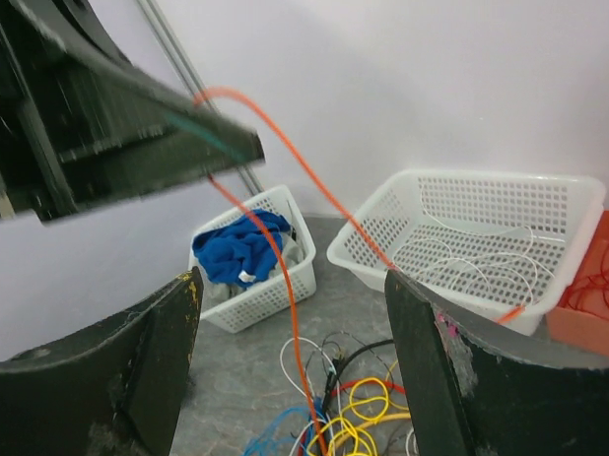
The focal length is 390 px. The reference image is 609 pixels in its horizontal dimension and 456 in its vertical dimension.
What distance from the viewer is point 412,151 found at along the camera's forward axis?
72.5 cm

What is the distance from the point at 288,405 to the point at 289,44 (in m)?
0.625

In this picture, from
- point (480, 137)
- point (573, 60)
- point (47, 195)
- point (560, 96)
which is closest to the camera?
point (47, 195)

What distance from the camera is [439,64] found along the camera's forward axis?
0.591 m

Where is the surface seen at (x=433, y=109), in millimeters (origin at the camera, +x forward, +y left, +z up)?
(645, -216, 198)

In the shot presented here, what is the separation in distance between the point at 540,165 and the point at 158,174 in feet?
2.061

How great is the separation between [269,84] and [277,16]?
0.473 feet

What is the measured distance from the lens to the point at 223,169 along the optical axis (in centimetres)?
16.2

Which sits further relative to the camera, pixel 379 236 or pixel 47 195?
pixel 379 236

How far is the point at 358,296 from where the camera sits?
69.9 cm

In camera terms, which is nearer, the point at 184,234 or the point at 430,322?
the point at 430,322

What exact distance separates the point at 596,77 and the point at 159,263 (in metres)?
0.859

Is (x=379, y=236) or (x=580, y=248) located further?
(x=379, y=236)

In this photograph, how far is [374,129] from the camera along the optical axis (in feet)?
2.420

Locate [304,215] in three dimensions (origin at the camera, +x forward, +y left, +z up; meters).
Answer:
(1.009, -0.001, 0.034)

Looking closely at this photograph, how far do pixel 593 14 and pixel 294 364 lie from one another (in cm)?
62.8

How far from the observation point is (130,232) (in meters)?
0.835

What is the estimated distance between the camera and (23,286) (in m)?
0.693

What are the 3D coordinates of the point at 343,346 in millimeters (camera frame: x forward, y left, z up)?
(628, -63, -193)

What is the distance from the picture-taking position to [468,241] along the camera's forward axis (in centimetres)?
67.8

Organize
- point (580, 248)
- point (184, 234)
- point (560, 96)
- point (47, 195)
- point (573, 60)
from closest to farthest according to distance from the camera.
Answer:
point (47, 195)
point (580, 248)
point (573, 60)
point (560, 96)
point (184, 234)

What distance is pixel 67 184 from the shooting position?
0.505 ft

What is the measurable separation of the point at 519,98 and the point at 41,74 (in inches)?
23.61
